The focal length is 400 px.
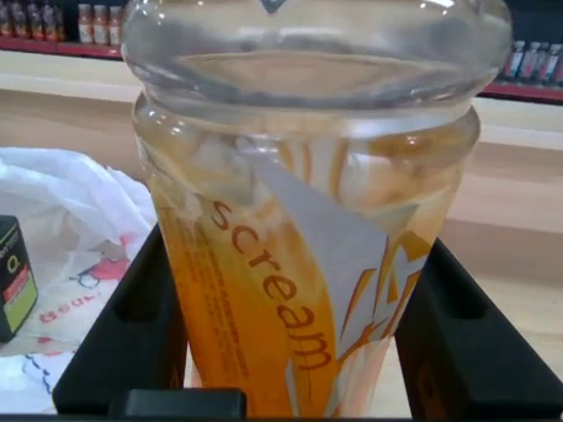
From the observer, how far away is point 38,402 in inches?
10.61

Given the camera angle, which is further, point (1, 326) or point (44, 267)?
point (44, 267)

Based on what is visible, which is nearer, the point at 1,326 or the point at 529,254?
the point at 1,326

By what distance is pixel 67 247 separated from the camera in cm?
43.3

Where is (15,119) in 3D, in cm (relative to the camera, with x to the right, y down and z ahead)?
(-40.5, -13.9, 58.1)

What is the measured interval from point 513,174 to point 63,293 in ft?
1.857

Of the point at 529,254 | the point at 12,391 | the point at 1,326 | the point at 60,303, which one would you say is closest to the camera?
the point at 12,391

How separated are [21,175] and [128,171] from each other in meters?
0.231

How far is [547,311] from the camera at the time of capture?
0.446 m

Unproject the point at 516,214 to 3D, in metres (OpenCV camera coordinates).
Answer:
(0.328, 0.005, 0.576)

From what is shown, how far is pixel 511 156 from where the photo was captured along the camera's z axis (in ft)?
1.740

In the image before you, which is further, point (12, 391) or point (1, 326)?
point (1, 326)

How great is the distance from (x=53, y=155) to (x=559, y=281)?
0.596 metres

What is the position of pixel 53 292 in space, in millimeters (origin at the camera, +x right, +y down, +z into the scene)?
(-235, 84, 394)

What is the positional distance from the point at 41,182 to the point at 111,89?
131mm

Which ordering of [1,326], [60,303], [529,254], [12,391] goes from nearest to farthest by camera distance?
[12,391]
[1,326]
[60,303]
[529,254]

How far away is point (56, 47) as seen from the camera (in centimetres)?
167.2

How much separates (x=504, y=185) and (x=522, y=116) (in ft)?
0.383

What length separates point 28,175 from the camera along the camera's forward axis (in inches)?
15.31

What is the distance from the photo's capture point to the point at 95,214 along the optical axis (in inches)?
16.89

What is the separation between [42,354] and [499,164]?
22.15 inches

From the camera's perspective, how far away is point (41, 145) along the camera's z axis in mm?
599

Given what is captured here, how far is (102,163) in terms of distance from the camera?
61.1 cm
